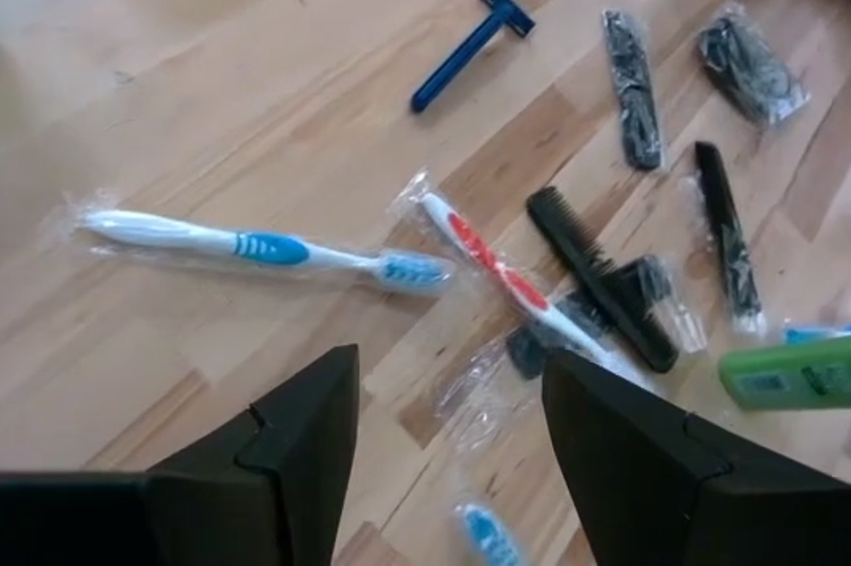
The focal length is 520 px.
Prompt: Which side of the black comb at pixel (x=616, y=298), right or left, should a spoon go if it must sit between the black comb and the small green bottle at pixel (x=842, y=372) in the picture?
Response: Right.

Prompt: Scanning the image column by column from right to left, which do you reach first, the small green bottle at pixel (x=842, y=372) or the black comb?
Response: The small green bottle.

